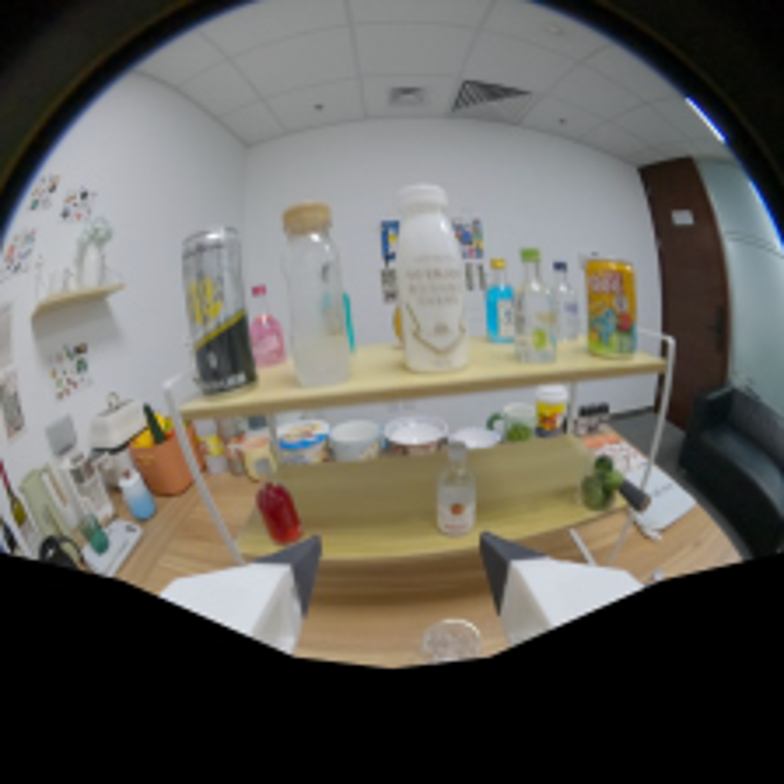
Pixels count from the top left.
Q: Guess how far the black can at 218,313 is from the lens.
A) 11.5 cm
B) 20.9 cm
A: B
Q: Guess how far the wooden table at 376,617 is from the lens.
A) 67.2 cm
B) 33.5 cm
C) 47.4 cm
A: B
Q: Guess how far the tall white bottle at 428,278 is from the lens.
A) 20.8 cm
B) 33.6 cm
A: A
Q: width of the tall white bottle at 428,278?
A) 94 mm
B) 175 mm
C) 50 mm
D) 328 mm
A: C
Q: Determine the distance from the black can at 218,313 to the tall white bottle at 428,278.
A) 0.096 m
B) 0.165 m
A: B
